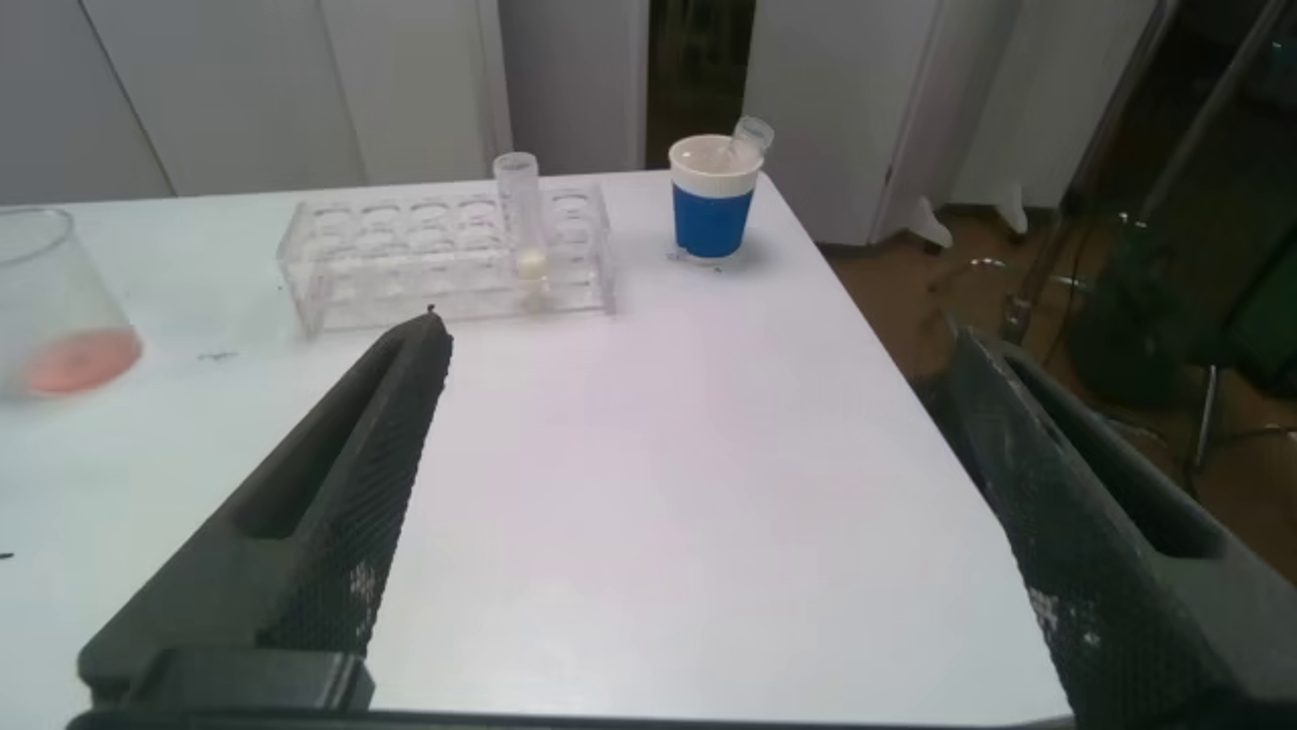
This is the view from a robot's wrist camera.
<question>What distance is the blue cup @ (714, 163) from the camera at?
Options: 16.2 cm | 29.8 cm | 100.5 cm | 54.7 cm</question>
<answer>54.7 cm</answer>
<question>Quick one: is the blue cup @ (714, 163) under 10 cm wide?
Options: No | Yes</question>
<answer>Yes</answer>
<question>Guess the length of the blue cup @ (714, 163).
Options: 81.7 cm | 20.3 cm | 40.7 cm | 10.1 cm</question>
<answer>10.1 cm</answer>
